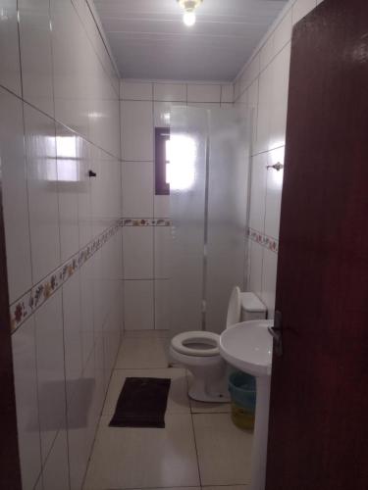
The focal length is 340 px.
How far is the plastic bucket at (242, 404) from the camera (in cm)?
204.5
